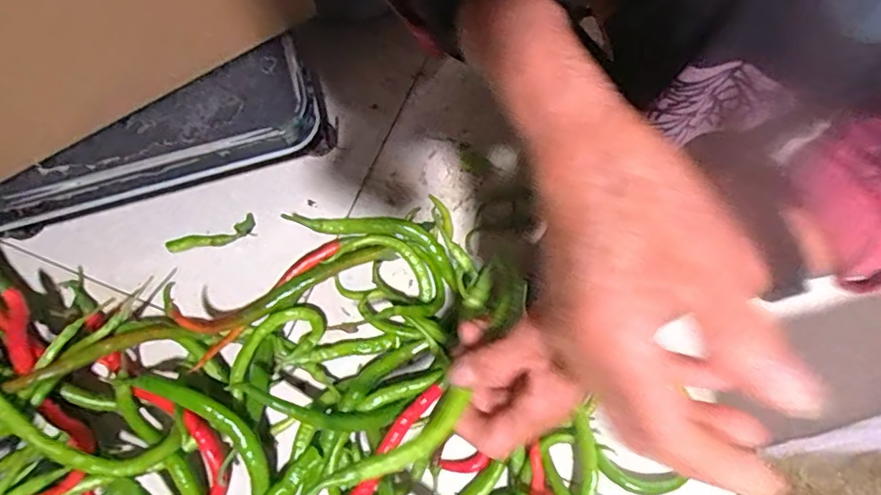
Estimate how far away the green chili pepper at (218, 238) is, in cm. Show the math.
Edge pixels: (169, 252), (256, 222)
Actual span ≈ 9.3 cm
Apparent span = √((256 − 169)² + (252 − 222)²) = 92 px
Focal length ≈ 560 px
Depth = focal length × actual span ÷ apparent span = 560 × 9.3 ÷ 92 = 56.6 cm
